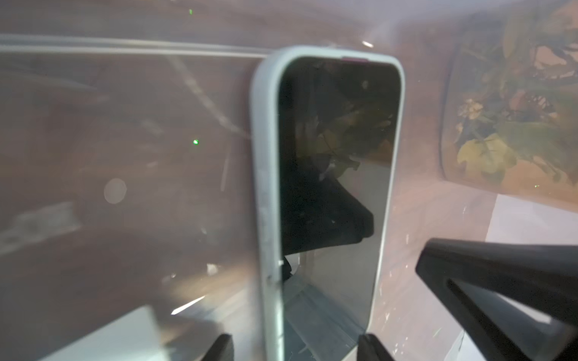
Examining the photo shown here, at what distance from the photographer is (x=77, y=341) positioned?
66mm

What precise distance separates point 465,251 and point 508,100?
5.32 inches

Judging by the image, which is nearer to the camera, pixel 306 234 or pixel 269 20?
pixel 269 20

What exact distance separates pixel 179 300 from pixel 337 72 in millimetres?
92

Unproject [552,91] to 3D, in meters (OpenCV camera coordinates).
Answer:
(0.176, -0.055, 0.171)

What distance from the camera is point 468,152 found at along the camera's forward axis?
21.3 cm

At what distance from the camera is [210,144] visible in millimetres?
79

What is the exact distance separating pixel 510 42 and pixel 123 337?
0.875 ft

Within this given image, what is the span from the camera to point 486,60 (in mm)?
190

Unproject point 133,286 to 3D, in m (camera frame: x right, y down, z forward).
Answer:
(-0.044, 0.028, 0.073)

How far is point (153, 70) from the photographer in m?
0.065

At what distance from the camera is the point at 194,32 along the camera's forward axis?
0.069 meters

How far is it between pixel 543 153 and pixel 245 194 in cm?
22.1

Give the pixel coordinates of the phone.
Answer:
(338, 182)

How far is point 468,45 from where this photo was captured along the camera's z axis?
194 millimetres

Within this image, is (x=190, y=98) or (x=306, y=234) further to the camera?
(x=306, y=234)

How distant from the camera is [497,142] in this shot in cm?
19.9

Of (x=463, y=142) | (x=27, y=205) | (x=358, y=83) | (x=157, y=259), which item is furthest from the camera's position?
(x=463, y=142)
